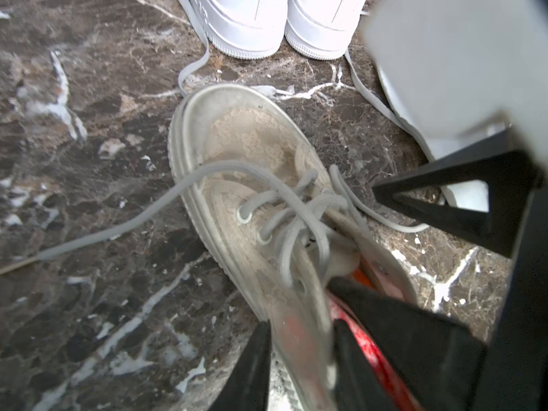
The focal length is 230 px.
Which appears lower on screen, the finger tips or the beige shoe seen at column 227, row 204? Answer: the finger tips
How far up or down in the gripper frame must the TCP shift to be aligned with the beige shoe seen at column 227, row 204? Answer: up: 3 centimetres
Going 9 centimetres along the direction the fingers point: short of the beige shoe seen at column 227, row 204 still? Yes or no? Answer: no
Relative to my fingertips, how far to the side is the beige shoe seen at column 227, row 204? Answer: left: 4 centimetres
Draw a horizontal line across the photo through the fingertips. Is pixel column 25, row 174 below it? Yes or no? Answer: no
